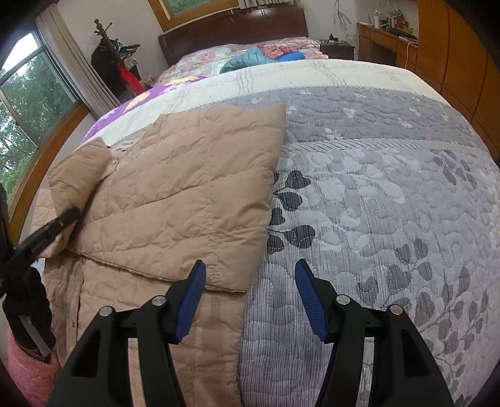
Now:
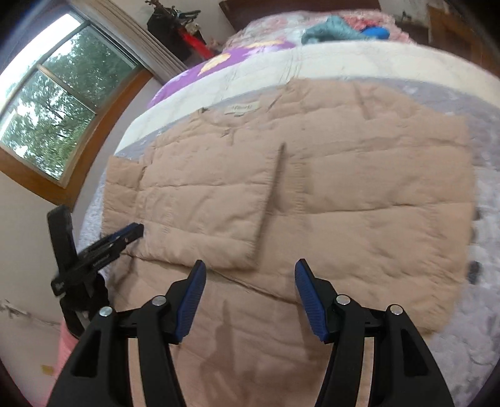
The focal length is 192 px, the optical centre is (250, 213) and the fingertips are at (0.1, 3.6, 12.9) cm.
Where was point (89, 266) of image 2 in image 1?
[25, 254]
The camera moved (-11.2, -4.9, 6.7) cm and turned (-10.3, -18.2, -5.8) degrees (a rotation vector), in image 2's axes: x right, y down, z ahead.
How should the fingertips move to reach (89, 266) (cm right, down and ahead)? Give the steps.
In image 1: (25, 254)
Lens distortion: too large to triangulate
Depth ≈ 16.6 cm
Right of the camera ≈ -19.7 cm
Down from the camera ≈ 6.5 cm
Offset = (right, down, depth) - fingertips = (-19.7, 6.5, 16.6) - (0.1, 3.6, 12.9) = (-19.8, 2.9, 3.7) cm
Between the fingers? no
